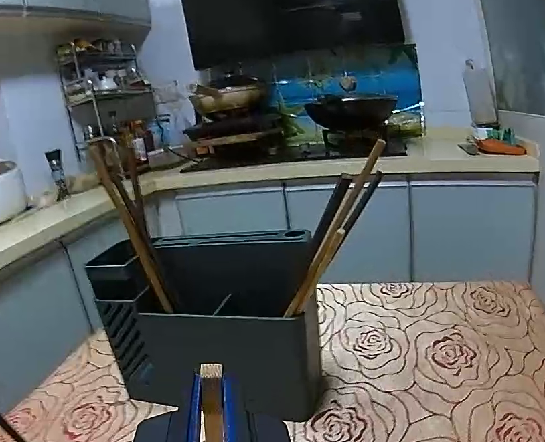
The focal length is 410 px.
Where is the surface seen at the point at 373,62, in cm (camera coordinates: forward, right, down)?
(154.9, 42.0, -64.4)

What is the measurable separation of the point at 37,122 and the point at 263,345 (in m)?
1.37

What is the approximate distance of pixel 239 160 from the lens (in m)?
1.39

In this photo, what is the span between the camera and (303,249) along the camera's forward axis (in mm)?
351

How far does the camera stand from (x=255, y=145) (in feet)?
4.57

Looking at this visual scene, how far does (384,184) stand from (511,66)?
0.66 metres

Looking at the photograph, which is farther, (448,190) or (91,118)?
(91,118)

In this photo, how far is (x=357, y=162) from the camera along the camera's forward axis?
44.73 inches

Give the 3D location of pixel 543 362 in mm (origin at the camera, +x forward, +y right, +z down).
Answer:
(372, 314, 141)

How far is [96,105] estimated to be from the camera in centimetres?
139.8

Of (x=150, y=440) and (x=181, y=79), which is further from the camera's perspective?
(x=181, y=79)

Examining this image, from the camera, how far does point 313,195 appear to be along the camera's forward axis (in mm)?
1208

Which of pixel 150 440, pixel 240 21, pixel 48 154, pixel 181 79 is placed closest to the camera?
pixel 150 440

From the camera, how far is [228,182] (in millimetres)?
1276

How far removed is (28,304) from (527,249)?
4.405ft

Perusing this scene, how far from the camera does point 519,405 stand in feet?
1.05

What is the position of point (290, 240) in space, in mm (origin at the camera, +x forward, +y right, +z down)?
(354, 16, 16)

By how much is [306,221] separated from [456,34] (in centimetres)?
101.4

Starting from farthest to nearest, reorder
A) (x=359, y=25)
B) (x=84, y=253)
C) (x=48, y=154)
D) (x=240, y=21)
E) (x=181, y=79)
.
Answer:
(x=181, y=79), (x=240, y=21), (x=359, y=25), (x=48, y=154), (x=84, y=253)

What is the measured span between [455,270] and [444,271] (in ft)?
0.11

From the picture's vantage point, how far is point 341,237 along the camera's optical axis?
0.953 feet

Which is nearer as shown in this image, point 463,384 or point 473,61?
point 463,384

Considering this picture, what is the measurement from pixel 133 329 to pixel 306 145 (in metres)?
1.23
